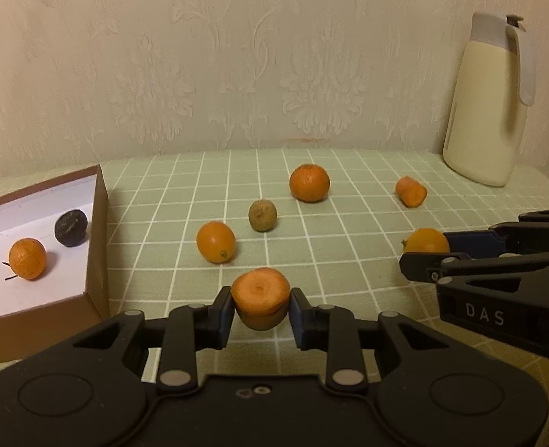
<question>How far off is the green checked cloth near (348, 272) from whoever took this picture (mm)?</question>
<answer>around 229mm</answer>
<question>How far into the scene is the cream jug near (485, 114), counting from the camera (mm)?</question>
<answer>around 320mm</answer>
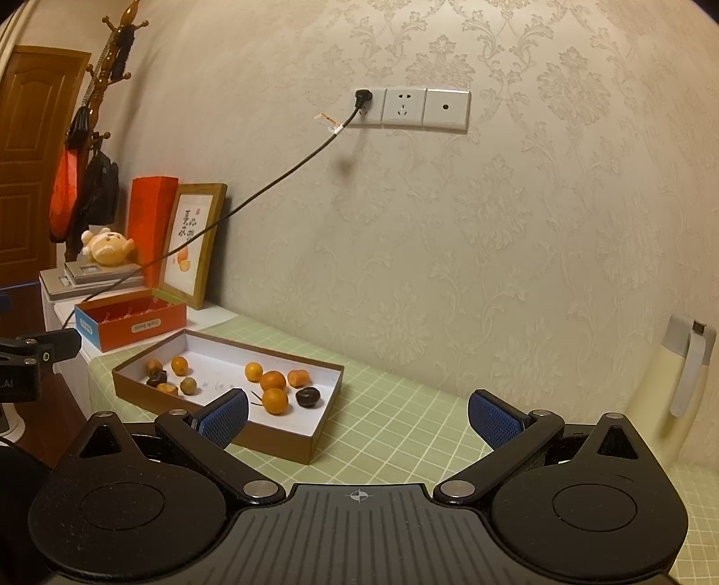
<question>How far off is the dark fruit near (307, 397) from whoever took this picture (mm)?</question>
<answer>around 497mm</answer>
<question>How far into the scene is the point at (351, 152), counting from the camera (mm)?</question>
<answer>around 657mm</answer>
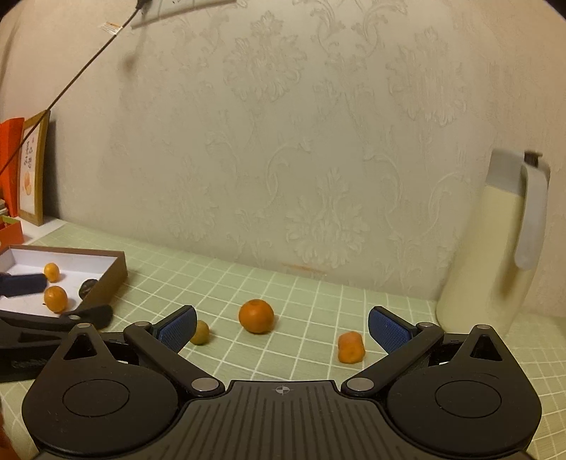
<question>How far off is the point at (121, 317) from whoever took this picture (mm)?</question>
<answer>around 299mm</answer>
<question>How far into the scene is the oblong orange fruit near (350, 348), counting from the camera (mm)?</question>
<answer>around 271mm</answer>
